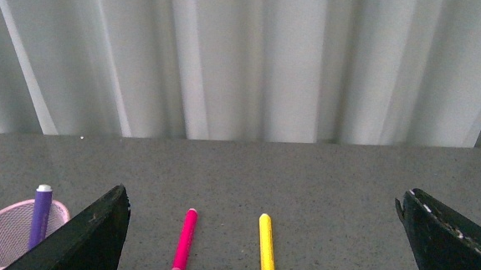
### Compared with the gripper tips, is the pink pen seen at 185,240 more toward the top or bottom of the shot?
The pink pen seen at 185,240 is closer to the bottom edge than the gripper tips.

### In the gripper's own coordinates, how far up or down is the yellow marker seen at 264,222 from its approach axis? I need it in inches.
Move the gripper 10.7 inches down.

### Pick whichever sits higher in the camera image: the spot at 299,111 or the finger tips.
In the camera image, the spot at 299,111 appears higher than the finger tips.

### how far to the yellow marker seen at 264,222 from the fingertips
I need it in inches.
I'd put it at 14.5 inches.

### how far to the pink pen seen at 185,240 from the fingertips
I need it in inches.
I'd put it at 14.0 inches.

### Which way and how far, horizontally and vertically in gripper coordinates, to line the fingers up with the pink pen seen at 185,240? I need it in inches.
The gripper should go 2.7 inches left and 10.8 inches down.

